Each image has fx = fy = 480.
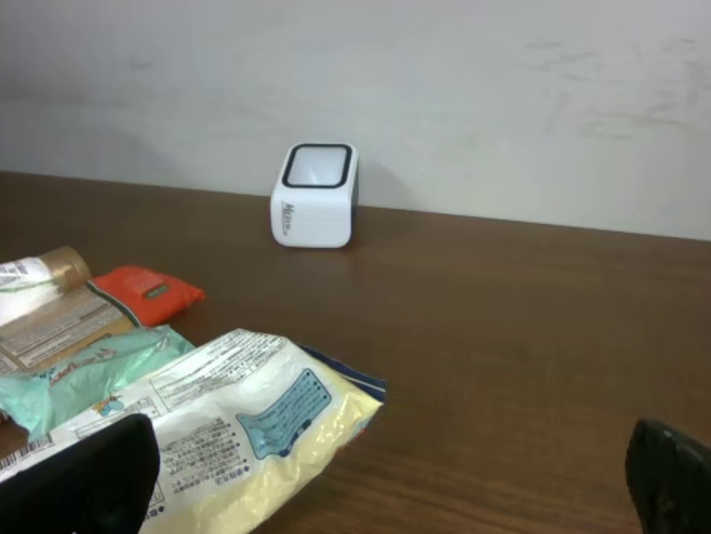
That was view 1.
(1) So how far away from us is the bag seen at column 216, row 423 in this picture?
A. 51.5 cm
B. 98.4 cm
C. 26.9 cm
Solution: C
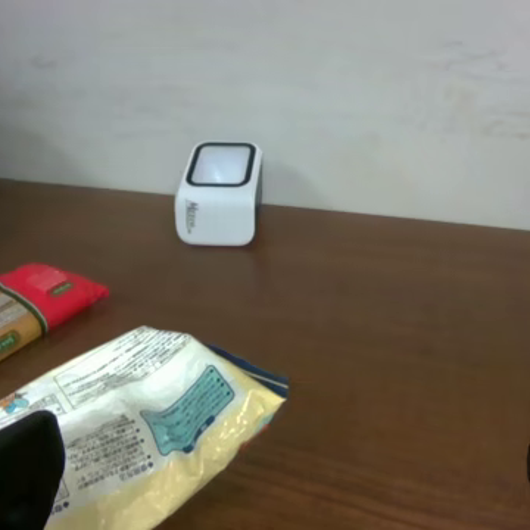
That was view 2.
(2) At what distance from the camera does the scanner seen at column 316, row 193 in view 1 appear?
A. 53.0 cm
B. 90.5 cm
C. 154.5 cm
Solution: A
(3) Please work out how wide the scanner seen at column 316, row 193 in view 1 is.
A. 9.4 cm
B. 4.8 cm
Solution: A
